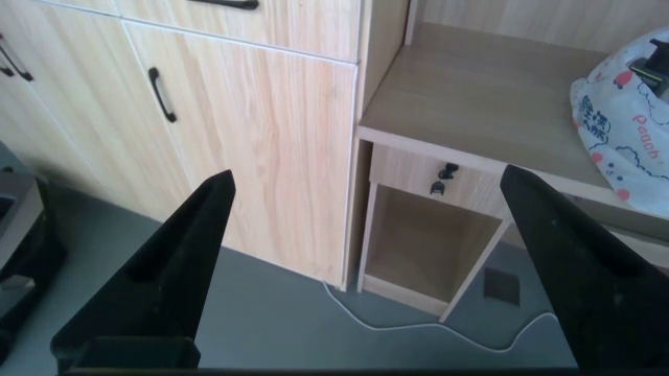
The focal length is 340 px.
Camera distance of the point at x=624, y=143, in millimeters? -> 489 mm
The cabinet seen at x=271, y=136 to the floor seen at x=282, y=324, how far, in millimeters? -> 607 mm
Is the cabinet seen at x=271, y=136 or is the floor seen at x=282, y=324 the farther one from the camera? -> the floor
How far does the point at x=124, y=192 lie from the point of view of this shot, in millimeters? -> 1073 mm
how far away is the point at x=567, y=46 from the camera in this shot
I need it in millimeters. -> 742 mm
is the point at x=640, y=274 nearer to camera compared to the point at x=87, y=238 -> yes
How far does the camera sit from the point at x=167, y=191, in millimeters? -> 963 mm
What's the distance between the point at x=167, y=191 and the point at x=624, y=143, in millimeters? -> 1007 mm
